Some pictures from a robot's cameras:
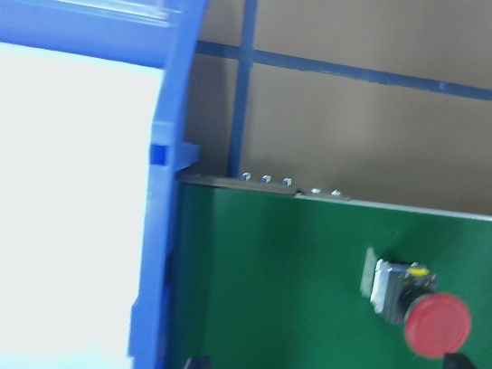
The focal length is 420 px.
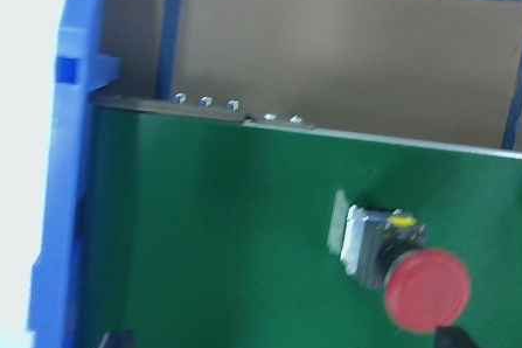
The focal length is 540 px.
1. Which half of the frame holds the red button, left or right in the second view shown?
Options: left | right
right
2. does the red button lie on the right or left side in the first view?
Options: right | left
right
